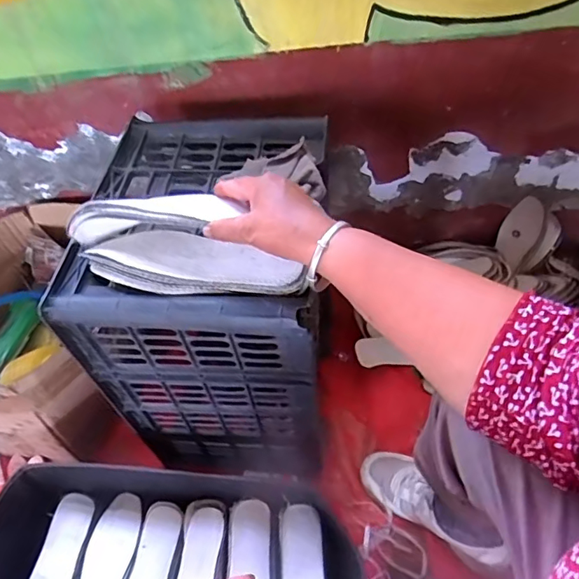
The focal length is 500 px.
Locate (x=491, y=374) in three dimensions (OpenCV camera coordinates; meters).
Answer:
(0.145, 0.061, 0.358)

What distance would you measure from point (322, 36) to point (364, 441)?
665mm

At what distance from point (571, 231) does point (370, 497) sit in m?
0.702

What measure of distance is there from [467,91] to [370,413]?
1.905 ft

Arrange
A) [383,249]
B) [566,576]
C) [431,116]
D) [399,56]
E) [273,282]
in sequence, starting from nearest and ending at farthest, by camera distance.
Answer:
[566,576], [383,249], [273,282], [399,56], [431,116]

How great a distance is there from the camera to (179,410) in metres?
0.693

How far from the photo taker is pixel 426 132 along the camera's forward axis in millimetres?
850

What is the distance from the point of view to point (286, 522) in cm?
69.6

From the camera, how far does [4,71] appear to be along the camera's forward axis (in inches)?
29.27

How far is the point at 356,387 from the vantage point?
3.106 feet

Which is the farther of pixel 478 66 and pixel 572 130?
pixel 572 130

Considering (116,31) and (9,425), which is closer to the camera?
(116,31)

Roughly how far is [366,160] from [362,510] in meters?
0.595

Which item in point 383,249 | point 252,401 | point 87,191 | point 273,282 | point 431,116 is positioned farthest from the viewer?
point 87,191

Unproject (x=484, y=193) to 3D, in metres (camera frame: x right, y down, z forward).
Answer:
(0.380, -0.187, 0.973)

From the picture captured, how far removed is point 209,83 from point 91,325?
431 mm

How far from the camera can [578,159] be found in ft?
2.972

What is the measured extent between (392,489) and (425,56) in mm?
663

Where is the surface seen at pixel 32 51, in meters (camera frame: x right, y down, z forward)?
(-0.370, -0.343, 0.720)

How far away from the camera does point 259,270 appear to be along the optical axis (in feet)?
1.643

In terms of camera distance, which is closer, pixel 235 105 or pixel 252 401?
pixel 252 401

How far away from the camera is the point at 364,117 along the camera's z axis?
2.678ft

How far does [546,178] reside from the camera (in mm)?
942
